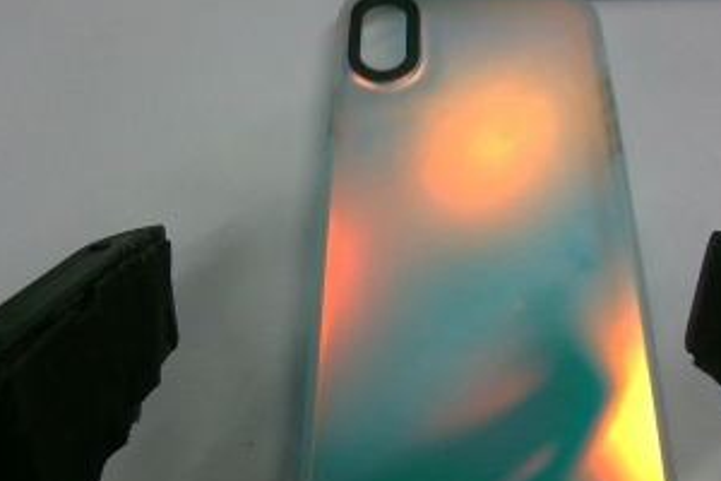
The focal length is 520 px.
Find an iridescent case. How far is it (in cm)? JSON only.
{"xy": [486, 414], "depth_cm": 10.7}
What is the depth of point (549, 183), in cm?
12.5
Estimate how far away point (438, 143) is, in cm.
12.9
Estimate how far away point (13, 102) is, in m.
0.15
